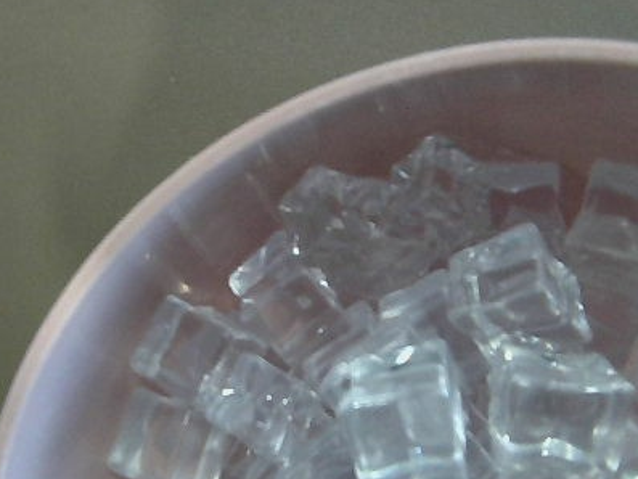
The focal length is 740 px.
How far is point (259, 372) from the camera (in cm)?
17.5
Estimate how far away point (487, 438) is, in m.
0.164
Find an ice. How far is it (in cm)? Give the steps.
Pixel: (166, 449)
Edges: (120, 431), (220, 466)
Apparent span = √((220 - 120)² + (466 - 431)²) = 106 px
Physical span ≈ 2.6 cm
Distance = focal length × physical span / apparent span = 740 × 2.6 / 106 = 18.2 cm
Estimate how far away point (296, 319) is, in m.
0.182
